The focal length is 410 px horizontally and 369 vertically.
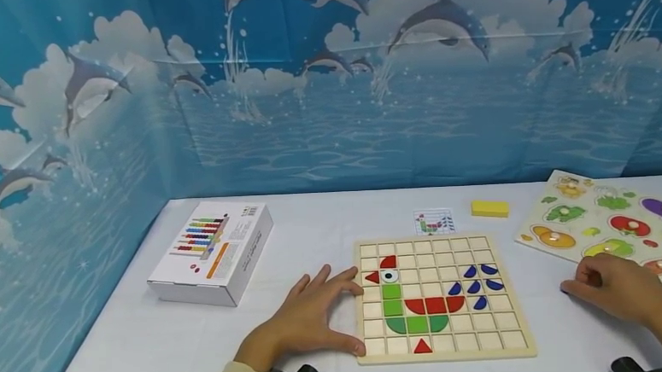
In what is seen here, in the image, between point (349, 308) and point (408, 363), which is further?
point (349, 308)

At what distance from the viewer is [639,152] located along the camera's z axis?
714 mm

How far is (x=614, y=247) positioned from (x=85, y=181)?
769mm

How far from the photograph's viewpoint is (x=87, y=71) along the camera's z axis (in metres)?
0.547

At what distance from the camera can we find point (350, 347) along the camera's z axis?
0.523 meters

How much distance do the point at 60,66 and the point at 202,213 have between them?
0.318 metres

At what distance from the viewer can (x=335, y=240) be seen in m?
0.699

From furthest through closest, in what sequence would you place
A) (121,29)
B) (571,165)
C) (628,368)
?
(571,165) > (121,29) > (628,368)

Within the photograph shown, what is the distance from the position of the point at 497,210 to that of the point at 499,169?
0.128 metres

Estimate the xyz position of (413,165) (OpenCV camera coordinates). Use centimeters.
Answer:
(16.2, -4.5, 78.9)

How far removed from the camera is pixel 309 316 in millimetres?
531

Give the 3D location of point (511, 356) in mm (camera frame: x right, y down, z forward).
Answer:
(225, 237, 497)

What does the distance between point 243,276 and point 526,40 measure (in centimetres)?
59.4

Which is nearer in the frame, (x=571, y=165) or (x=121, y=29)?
(x=121, y=29)

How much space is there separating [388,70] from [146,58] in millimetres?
376

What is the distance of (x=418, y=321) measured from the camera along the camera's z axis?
55.0cm

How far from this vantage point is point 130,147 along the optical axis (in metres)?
0.666

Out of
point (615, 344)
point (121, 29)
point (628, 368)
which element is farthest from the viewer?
point (121, 29)

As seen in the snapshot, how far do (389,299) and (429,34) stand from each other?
17.27 inches

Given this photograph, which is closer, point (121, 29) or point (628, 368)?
point (628, 368)

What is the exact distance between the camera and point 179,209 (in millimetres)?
824

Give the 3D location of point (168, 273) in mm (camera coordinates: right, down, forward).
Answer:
(-239, 143, 611)

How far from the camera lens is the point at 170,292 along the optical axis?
615 millimetres
